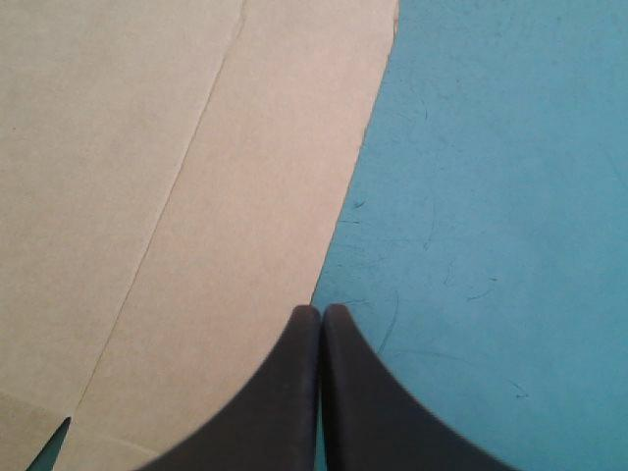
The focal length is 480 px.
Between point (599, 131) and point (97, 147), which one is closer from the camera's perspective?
point (97, 147)

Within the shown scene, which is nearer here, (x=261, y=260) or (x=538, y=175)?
(x=261, y=260)

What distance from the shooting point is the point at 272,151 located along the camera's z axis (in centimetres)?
27.5

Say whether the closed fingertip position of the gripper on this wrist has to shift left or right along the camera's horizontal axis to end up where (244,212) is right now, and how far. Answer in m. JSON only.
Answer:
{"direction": "left", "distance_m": 0.039}

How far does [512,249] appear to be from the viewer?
0.943 feet

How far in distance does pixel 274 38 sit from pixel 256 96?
0.038m

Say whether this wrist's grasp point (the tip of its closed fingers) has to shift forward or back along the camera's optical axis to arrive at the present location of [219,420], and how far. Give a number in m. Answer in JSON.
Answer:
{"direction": "back", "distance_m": 0.050}

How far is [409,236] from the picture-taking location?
28.7cm

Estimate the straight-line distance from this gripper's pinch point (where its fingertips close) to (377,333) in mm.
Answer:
160

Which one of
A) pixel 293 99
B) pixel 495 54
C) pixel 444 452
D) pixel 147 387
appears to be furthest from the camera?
pixel 495 54

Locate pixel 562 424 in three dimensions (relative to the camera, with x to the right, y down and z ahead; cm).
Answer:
(13.7, 11.6, 26.8)

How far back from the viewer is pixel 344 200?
0.949ft

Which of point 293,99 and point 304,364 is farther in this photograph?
point 293,99

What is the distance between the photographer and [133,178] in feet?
0.858

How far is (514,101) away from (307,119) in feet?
0.439

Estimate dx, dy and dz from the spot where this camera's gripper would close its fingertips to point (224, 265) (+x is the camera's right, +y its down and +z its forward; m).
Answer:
(-0.049, -0.004, 0.138)

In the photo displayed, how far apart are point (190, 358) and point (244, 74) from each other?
158mm

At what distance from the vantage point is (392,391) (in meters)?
0.081

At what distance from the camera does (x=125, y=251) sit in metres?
0.255

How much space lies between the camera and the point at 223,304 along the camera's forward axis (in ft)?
0.840

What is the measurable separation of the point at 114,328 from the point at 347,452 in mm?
213

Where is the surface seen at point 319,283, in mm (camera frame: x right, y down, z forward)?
(4, 40, 278)

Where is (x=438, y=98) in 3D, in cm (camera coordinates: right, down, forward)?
(7.9, -7.2, 30.7)

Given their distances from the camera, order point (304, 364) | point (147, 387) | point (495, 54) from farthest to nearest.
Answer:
point (495, 54), point (147, 387), point (304, 364)

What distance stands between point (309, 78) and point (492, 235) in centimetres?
14.3

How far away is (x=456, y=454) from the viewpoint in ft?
0.205

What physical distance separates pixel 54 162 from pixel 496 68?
268 millimetres
